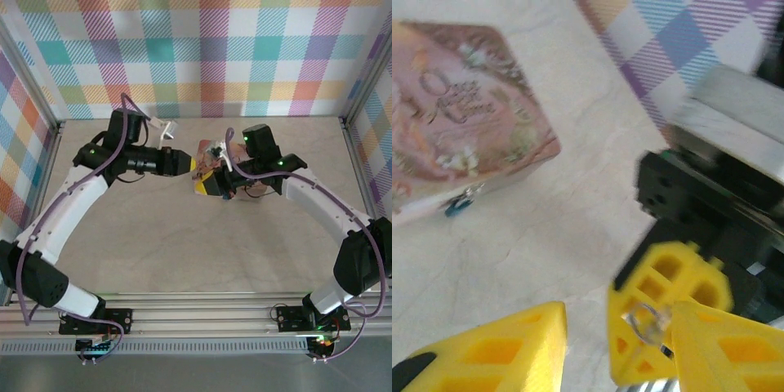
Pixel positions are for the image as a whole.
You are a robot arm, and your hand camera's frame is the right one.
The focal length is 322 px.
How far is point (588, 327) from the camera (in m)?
0.44
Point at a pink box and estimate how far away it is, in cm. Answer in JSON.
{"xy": [441, 115], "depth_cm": 31.1}
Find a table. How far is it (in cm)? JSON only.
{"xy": [539, 261], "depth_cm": 42.1}
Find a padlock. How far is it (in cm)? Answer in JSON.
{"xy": [457, 204], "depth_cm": 33.1}
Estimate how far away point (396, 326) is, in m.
0.30
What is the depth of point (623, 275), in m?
0.14
